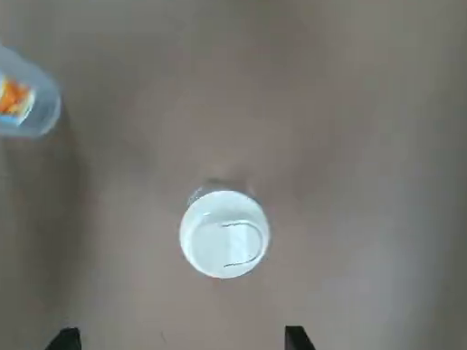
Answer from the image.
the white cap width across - 56 millimeters.
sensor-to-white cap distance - 202 millimeters.
